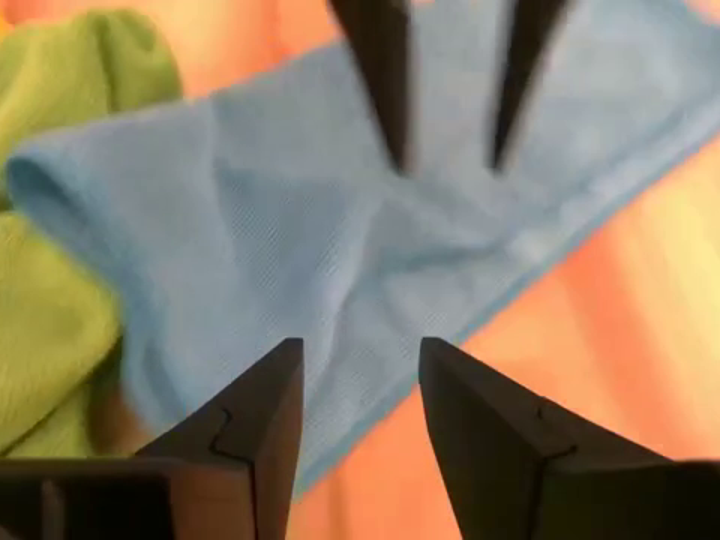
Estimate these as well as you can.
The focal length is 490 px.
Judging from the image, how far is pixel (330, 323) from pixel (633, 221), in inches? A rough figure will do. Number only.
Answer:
6
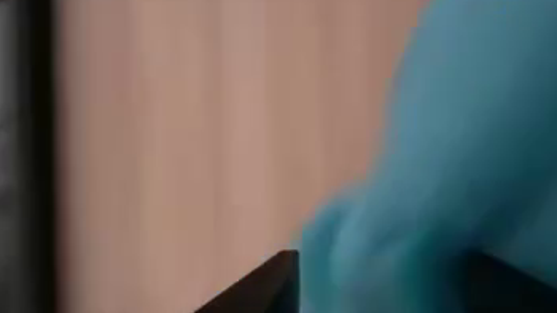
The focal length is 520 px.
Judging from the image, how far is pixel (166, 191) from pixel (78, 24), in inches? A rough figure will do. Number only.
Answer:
5
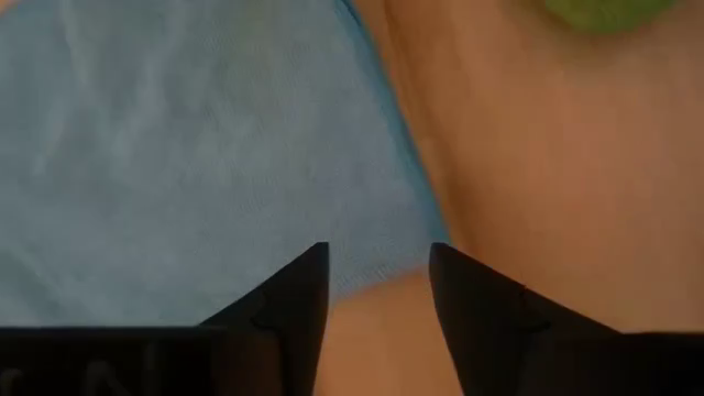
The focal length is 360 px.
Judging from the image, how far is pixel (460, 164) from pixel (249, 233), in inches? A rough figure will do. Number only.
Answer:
4
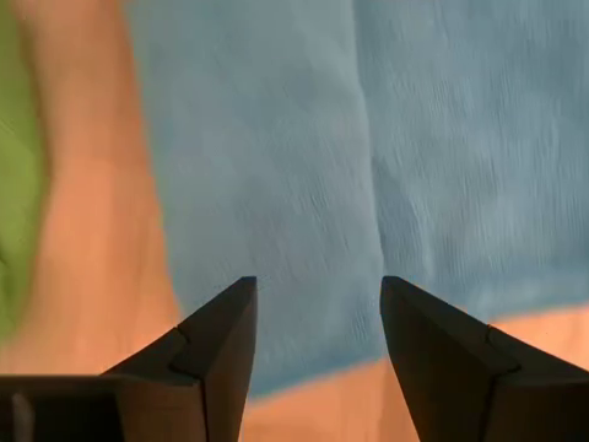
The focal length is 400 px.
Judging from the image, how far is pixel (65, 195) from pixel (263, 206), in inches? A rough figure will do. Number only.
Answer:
3
